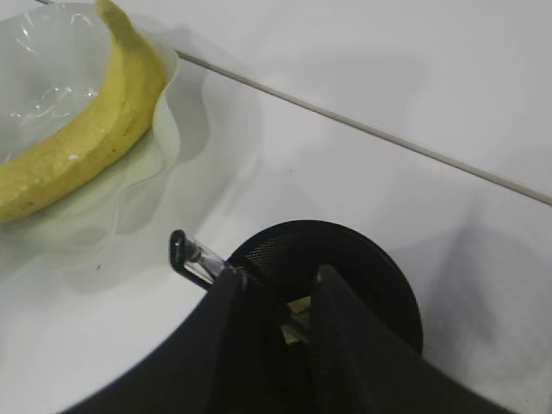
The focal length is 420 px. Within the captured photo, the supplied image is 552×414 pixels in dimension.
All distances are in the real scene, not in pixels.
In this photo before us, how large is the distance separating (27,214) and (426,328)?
0.28 metres

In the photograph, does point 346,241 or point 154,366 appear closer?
point 154,366

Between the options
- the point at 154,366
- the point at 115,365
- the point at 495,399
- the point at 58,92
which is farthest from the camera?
the point at 58,92

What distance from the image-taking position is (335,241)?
17.6cm

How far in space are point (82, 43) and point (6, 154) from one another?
0.365 ft

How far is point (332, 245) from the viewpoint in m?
0.18

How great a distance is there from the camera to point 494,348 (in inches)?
9.41

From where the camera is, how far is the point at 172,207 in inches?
12.20

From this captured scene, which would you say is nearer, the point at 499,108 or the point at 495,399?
the point at 495,399

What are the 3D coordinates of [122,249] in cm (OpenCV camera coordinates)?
(-11.2, 4.2, 30.5)

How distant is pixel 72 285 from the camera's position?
30.2 centimetres

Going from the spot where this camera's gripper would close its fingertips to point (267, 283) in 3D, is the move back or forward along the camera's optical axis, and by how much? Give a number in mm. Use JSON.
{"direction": "forward", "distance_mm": 68}

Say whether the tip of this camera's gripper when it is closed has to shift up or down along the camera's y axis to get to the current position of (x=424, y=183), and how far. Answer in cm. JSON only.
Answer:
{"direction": "up", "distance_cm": 3.0}

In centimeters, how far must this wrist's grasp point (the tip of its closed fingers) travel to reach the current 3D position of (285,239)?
6.1

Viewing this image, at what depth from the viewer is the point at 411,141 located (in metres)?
0.29

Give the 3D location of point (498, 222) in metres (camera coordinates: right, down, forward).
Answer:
(0.135, 0.020, 0.262)

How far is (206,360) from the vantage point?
73mm

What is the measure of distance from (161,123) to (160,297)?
11.7cm

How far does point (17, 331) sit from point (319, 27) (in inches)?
12.54

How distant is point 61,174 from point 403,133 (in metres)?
0.24

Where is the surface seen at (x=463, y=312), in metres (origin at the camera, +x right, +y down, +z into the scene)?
(0.108, 0.071, 0.248)

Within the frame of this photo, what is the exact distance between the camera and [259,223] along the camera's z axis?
0.29m

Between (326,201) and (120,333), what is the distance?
16.3cm

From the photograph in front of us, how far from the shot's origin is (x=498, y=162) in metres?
0.28

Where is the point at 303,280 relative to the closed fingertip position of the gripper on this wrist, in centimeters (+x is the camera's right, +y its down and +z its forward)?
(1.3, 1.5, 7.0)

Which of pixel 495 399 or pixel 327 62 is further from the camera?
pixel 327 62

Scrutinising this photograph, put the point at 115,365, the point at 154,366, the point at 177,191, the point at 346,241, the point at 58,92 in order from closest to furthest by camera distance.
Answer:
1. the point at 154,366
2. the point at 346,241
3. the point at 115,365
4. the point at 177,191
5. the point at 58,92
